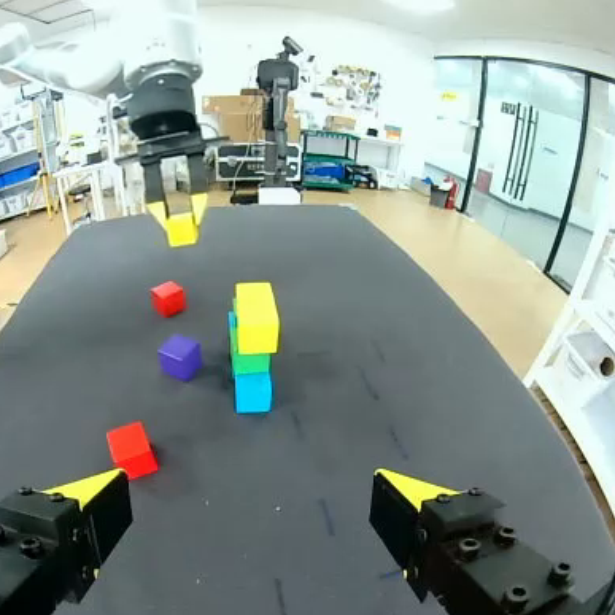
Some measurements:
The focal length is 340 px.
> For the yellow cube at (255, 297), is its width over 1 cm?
Yes
